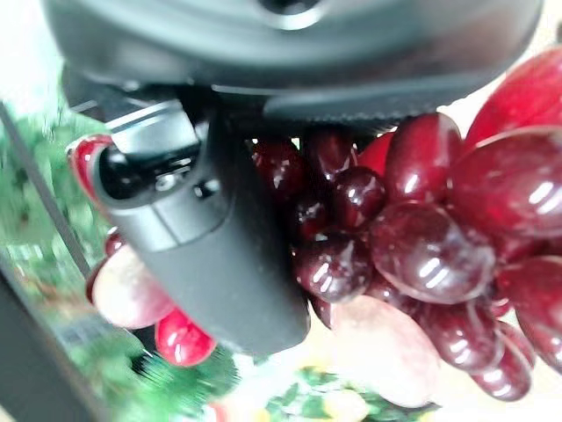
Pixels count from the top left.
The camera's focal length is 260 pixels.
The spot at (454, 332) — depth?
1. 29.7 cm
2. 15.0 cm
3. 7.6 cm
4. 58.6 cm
3
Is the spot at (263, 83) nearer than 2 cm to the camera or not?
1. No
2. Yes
1
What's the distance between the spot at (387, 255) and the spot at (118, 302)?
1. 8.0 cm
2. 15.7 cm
1
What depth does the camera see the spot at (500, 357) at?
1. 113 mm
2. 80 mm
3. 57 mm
2
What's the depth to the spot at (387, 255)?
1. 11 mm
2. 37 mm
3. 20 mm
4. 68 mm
4
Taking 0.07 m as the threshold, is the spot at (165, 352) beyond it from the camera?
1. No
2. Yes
2
